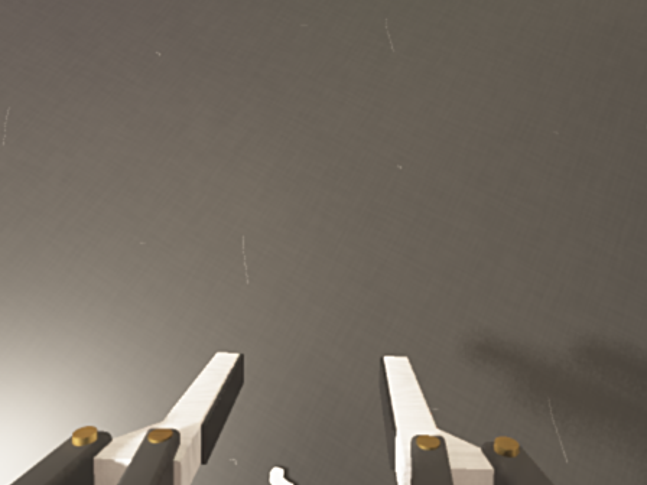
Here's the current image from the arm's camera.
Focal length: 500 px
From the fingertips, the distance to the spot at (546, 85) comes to 25.3 cm.
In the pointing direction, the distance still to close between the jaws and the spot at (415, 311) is 11.5 cm.
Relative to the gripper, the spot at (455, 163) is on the right.
